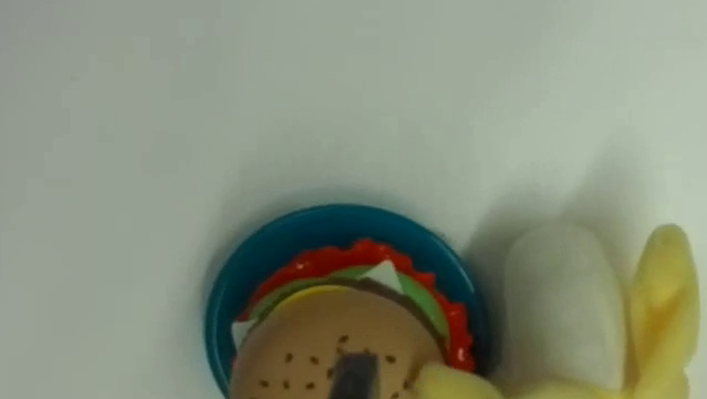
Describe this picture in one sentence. A toy burger sits in a round blue dish on a white surface, next to a plush toy that looks like a peeled banana.
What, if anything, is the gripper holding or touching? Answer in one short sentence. It's not clear that the gripper is holding or touching anything.
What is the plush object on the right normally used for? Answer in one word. Play
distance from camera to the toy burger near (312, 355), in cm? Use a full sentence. The depth at the toy burger near (312, 355) is 22.7 cm.
